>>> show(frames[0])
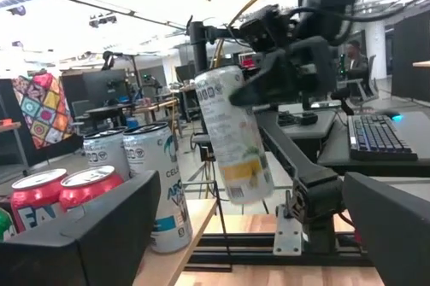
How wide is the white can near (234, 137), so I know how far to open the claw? 2.1 in
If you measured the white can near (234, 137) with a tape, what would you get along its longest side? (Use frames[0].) 6.1 in
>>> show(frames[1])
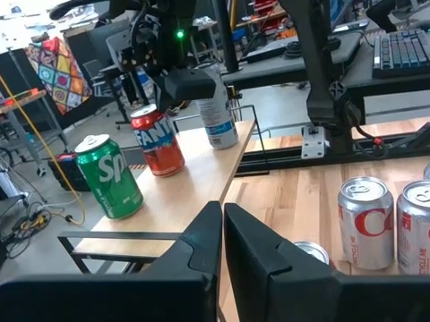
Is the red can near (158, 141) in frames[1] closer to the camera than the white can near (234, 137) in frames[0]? no
